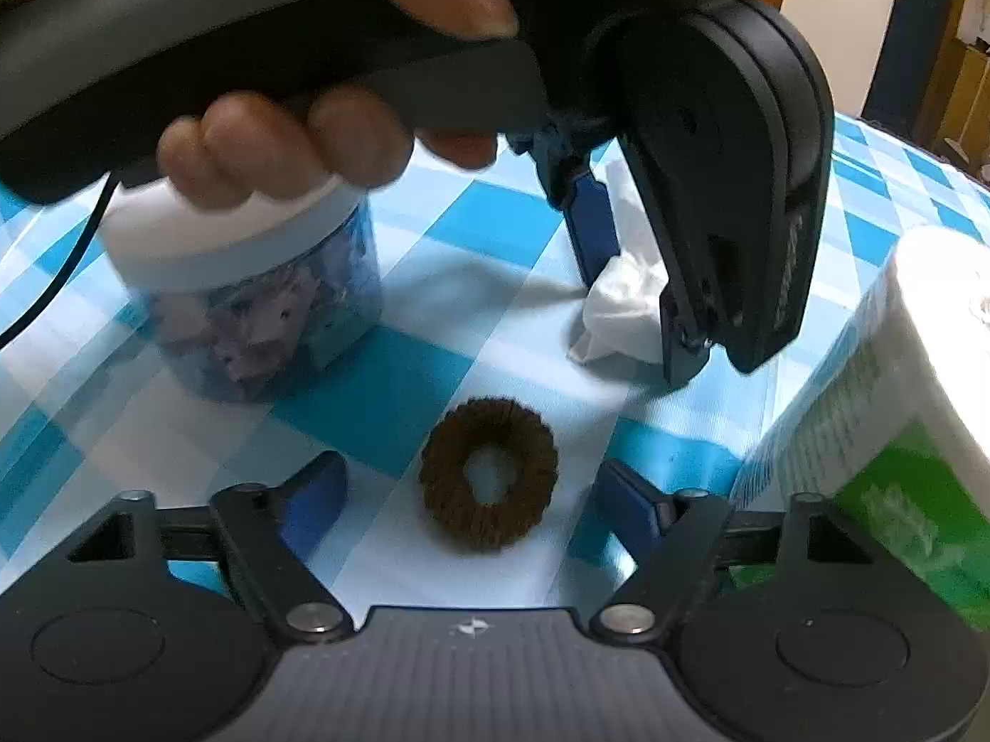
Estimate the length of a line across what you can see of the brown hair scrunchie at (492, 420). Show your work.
Real size ≈ 4.3 cm
Opposite edges: (453, 536), (522, 405)
Size in the image = √((522 − 453)² + (536 − 405)²) = 148 px
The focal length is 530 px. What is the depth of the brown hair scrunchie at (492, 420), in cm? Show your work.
Depth = focal length × real size ÷ size in the image = 530 × 4.3 ÷ 148 = 15.4 cm
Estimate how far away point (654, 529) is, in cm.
10.0
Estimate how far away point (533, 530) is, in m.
0.156
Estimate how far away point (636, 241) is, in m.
0.203
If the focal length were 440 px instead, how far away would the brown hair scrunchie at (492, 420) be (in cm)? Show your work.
Depth = focal length × real size ÷ size in the image = 440 × 4.3 ÷ 148 = 12.8 cm
